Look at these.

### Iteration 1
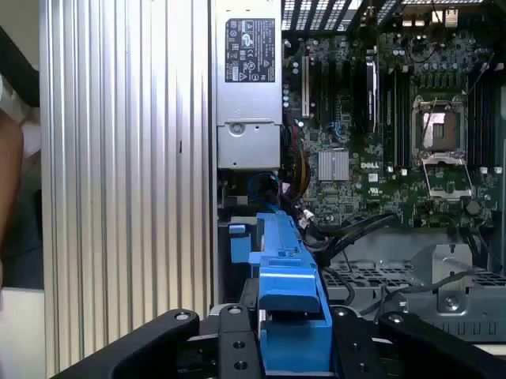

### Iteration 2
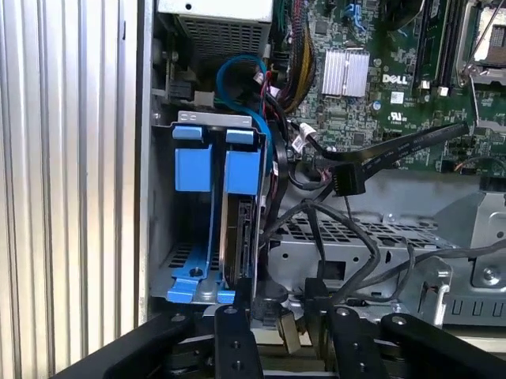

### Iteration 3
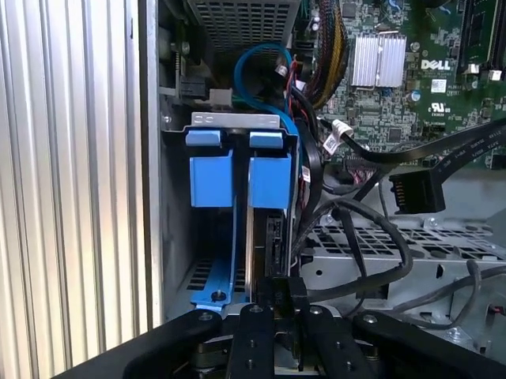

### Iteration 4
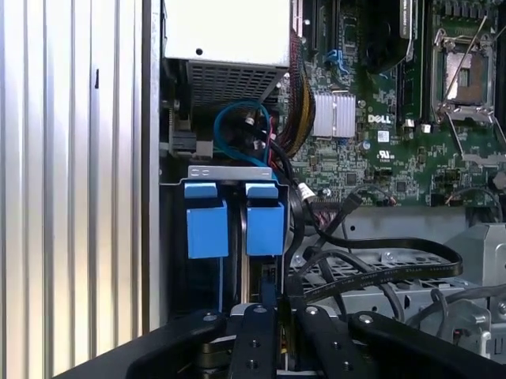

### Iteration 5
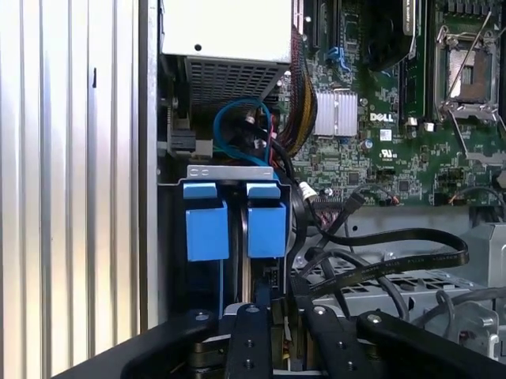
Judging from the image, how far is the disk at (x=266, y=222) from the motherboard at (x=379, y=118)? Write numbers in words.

Twenty-two centimetres

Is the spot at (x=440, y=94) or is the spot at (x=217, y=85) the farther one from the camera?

The spot at (x=440, y=94)

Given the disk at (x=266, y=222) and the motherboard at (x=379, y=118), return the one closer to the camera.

The disk

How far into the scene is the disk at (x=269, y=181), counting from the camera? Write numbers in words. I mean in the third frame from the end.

Sixteen centimetres

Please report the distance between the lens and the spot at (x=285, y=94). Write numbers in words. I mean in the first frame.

Forty-four centimetres

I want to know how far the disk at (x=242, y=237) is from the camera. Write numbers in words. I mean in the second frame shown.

Twenty centimetres

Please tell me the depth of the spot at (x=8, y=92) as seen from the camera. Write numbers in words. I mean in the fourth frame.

Twenty-eight centimetres

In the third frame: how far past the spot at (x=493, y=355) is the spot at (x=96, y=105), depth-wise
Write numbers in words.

Twelve centimetres

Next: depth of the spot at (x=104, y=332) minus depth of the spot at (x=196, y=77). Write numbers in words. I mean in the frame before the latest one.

Thirteen centimetres

